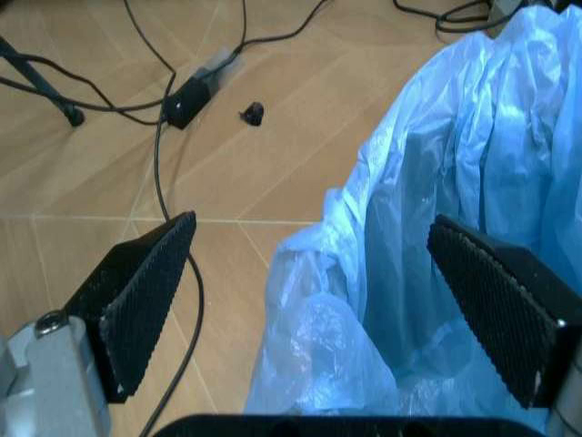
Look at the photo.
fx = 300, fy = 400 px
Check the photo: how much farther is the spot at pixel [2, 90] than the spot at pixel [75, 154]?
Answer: 0.154 meters.
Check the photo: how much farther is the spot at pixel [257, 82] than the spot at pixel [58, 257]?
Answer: 0.173 meters.
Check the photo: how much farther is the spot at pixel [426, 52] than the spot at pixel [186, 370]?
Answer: 0.271 meters.
